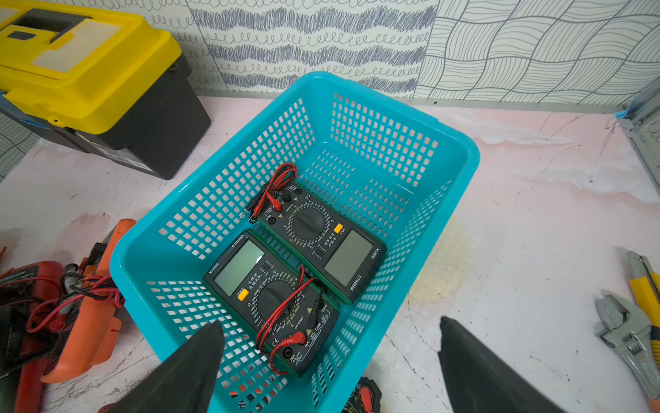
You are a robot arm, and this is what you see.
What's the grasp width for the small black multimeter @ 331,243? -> 7.8 cm
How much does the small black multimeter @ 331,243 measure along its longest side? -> 15.8 cm
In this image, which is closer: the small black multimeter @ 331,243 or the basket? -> the small black multimeter
